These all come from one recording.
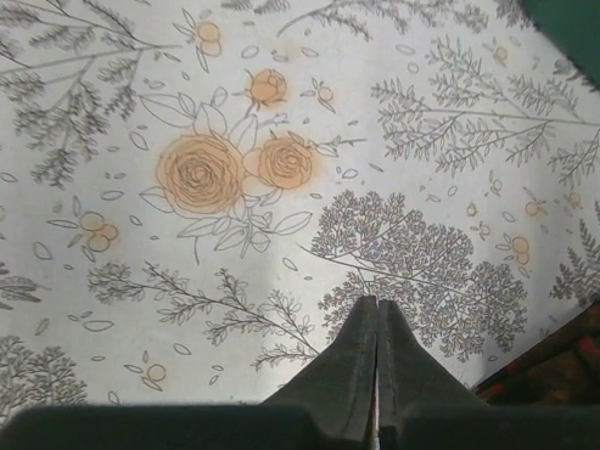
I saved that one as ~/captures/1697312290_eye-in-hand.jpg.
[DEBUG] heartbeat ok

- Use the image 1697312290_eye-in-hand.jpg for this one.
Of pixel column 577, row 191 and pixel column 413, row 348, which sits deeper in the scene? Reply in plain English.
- Pixel column 577, row 191, it's more distant.
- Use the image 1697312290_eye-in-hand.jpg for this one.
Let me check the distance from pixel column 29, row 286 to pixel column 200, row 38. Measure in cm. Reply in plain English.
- About 13.7 cm.
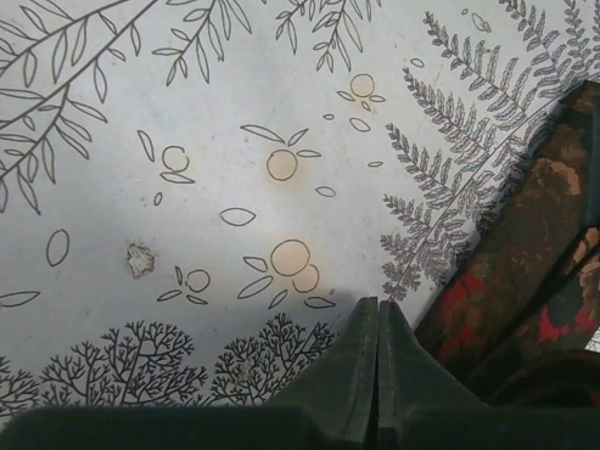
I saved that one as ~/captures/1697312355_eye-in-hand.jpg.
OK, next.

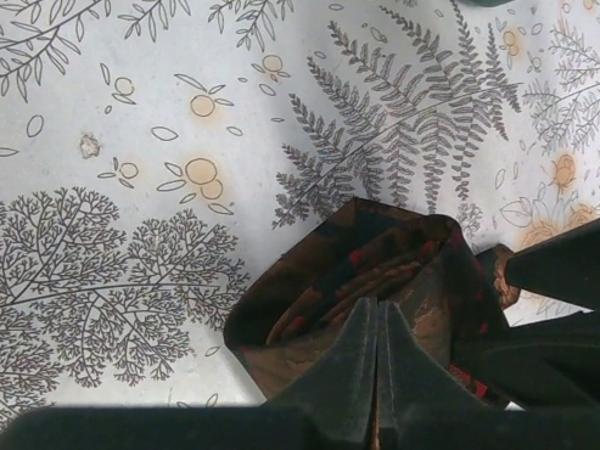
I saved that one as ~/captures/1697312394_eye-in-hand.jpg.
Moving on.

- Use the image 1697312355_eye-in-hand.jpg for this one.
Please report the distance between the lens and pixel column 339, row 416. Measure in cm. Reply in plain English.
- About 7.1 cm.
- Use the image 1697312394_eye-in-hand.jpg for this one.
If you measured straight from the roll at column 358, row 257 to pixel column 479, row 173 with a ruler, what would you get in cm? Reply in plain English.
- Roughly 10.0 cm.
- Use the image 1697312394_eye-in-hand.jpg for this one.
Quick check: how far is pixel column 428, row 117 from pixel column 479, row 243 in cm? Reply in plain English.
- Approximately 7.1 cm.
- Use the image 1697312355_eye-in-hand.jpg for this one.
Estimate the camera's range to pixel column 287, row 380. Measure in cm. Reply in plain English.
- 14.1 cm, roughly.
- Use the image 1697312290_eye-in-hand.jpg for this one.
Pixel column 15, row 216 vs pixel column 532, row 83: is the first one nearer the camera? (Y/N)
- Y
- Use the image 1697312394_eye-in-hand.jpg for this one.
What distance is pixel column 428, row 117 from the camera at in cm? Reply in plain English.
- Looks like 24.7 cm.
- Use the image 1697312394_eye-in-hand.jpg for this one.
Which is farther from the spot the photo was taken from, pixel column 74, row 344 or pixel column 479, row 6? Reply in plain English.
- Pixel column 479, row 6 is deeper.
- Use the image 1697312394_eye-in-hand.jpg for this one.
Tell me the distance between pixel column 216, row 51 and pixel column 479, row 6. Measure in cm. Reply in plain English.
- Looks like 14.2 cm.
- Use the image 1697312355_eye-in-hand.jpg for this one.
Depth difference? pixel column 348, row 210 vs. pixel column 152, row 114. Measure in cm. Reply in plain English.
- Pixel column 348, row 210 sits 2.5 cm further back.
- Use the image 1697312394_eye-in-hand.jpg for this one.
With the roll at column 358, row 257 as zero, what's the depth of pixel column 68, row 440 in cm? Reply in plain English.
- Something like -16.7 cm.
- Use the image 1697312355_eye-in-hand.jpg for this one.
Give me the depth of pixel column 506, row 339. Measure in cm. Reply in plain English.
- 16.4 cm or so.
